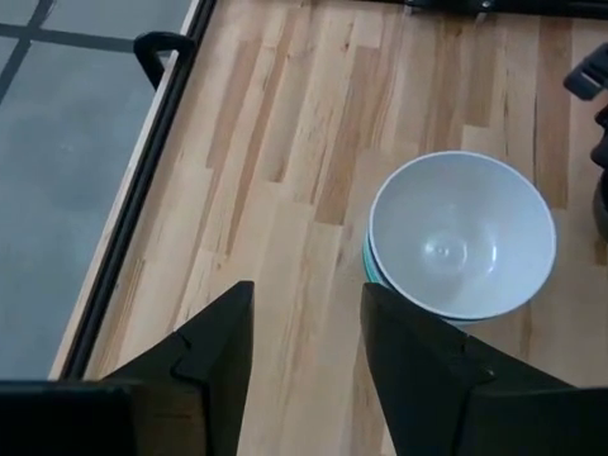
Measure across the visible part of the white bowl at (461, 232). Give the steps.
Actual size ≈ 15.0 cm
Opposite edges: (378, 192), (547, 277)
Size in the image = √((547 − 378)² + (277 − 192)²) = 189 px
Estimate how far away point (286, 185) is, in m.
0.558
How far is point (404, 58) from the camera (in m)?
0.602
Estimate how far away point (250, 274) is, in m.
0.523
